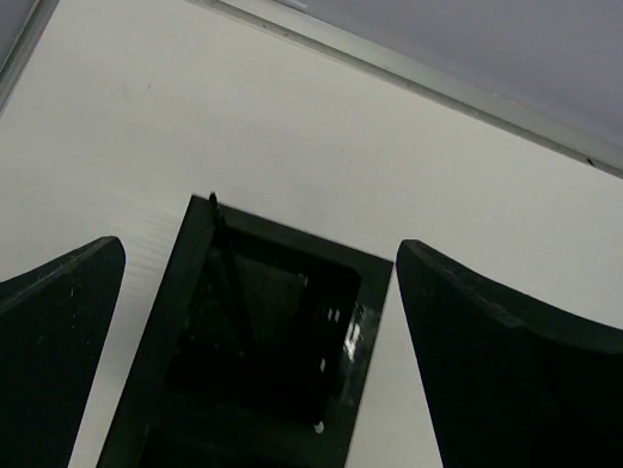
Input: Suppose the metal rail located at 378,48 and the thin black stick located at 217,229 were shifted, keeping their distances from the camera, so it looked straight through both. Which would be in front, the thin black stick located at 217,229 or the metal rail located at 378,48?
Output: The thin black stick.
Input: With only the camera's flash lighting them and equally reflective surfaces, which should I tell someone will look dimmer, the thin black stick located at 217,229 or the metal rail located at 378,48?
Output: The metal rail.
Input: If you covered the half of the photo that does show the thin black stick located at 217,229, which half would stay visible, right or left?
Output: Right.
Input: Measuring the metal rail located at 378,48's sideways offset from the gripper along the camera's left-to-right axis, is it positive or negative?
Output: Positive.
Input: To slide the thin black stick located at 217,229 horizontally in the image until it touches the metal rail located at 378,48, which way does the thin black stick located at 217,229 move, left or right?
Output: Right.
